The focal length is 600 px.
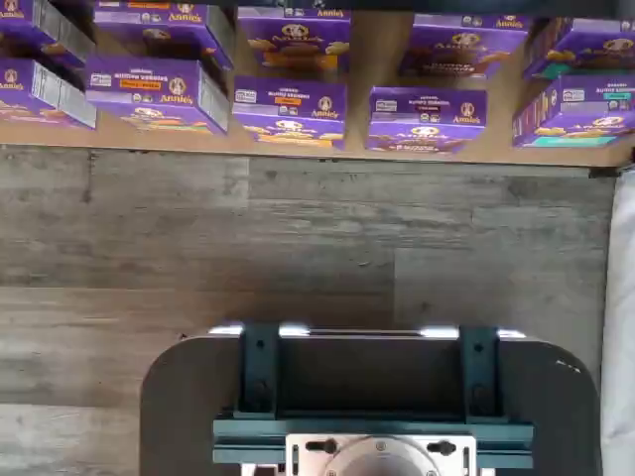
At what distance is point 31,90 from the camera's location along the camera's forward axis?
73.2 cm

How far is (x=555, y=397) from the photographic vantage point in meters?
0.66

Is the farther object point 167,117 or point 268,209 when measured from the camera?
point 268,209

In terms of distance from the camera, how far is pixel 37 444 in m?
1.01

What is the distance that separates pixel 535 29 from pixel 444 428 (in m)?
0.60

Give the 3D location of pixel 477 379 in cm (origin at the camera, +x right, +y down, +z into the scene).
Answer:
(16.0, 13.8, 63.4)

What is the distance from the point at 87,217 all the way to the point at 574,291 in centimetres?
81.8

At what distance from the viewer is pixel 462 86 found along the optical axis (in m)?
0.92

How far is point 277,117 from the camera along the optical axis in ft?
2.40

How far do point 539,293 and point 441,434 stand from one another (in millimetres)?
473

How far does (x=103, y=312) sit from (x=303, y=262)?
34.5 centimetres

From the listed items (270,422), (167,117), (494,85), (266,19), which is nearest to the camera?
(270,422)

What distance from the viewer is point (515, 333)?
2.305 ft

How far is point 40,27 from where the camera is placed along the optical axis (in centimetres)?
75.9

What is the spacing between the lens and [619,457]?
37.95 inches

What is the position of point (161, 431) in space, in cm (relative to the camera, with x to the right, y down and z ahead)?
(-18.4, 20.5, 67.4)

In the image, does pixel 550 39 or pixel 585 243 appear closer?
pixel 550 39

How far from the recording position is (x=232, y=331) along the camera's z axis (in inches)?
27.96

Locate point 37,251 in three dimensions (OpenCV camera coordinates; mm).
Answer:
(-485, 4, 1013)

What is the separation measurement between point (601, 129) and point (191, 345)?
588 millimetres

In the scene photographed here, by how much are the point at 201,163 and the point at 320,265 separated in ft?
0.86

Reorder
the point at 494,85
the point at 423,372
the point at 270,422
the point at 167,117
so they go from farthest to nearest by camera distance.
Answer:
the point at 494,85 → the point at 167,117 → the point at 423,372 → the point at 270,422

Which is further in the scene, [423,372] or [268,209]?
[268,209]
